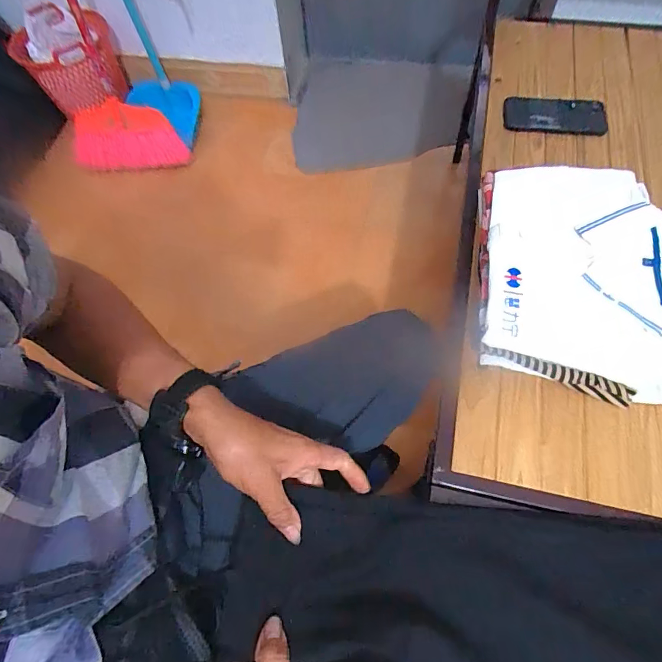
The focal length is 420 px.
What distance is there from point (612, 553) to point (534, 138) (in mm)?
628

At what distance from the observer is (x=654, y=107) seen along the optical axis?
752 mm

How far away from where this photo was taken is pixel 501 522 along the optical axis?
17.42 inches

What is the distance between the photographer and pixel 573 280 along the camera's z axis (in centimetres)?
51.4

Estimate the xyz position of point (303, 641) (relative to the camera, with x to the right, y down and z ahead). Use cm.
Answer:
(-2.2, 25.1, 33.3)

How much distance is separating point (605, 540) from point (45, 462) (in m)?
0.512

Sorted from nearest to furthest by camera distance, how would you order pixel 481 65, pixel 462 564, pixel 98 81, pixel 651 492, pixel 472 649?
pixel 472 649
pixel 462 564
pixel 651 492
pixel 481 65
pixel 98 81

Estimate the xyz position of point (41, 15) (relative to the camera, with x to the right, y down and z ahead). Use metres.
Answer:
(-0.745, -0.809, 1.084)

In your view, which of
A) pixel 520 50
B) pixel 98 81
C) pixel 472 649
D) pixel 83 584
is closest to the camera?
pixel 83 584

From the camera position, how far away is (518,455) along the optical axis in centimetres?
48.9

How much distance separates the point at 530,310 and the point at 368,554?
331mm

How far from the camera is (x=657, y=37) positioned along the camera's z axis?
2.764ft

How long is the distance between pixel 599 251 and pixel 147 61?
1297 millimetres

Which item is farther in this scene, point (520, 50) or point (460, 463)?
point (520, 50)

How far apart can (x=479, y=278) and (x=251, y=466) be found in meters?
0.378

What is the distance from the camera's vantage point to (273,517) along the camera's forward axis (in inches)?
14.08

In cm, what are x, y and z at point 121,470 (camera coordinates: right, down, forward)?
(-17.7, 11.9, 35.1)

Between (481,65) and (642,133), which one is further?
(481,65)

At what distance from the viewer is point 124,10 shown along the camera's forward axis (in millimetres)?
1118

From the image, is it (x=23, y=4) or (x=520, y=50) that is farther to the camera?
(x=23, y=4)

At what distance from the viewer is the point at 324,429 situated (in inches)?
19.25

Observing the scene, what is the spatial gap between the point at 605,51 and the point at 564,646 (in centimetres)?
99.1

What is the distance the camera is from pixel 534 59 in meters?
0.823
